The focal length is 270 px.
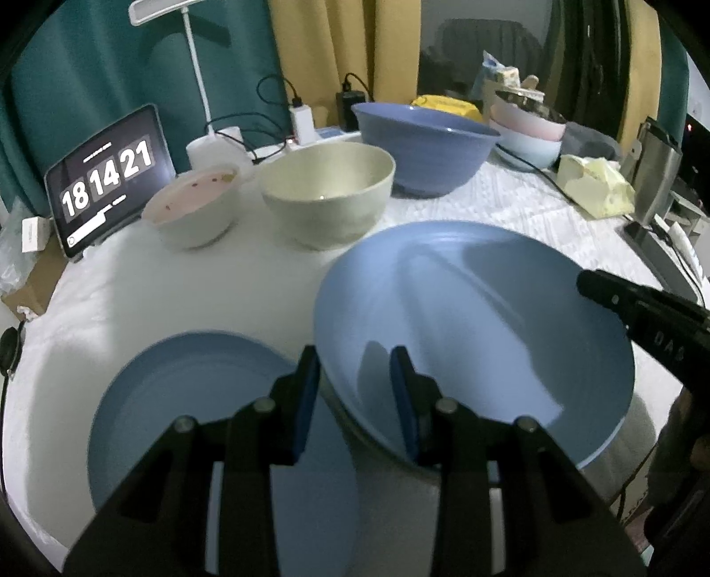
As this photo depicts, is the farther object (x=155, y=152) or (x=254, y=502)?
(x=155, y=152)

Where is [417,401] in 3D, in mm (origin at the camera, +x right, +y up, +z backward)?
(21, -38, -83)

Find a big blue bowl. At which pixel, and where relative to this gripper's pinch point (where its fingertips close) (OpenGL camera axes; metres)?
(421, 146), offset (0.060, 0.158, -0.082)

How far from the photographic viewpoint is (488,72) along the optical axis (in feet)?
1.14

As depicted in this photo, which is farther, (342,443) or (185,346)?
(185,346)

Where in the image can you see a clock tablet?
(106, 182)

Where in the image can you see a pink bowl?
(195, 208)

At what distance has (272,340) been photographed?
0.19 metres

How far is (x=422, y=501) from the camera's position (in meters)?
0.11

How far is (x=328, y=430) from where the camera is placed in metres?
0.12

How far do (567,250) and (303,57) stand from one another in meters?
0.45

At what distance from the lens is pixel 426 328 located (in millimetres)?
176

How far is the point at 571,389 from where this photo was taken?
128mm

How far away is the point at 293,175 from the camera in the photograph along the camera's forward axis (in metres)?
0.25

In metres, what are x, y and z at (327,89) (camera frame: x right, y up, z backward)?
(-0.043, 0.326, -0.365)

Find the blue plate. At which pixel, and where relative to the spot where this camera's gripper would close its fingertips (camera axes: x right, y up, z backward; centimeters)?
[479,337], offset (8.8, -0.1, -4.4)

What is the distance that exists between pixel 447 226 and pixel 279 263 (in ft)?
0.49

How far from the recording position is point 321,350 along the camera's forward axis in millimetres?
120

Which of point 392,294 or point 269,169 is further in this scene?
point 269,169

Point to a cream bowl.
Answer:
[328, 195]

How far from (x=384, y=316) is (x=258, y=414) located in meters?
0.11

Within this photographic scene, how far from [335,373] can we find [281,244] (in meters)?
0.17
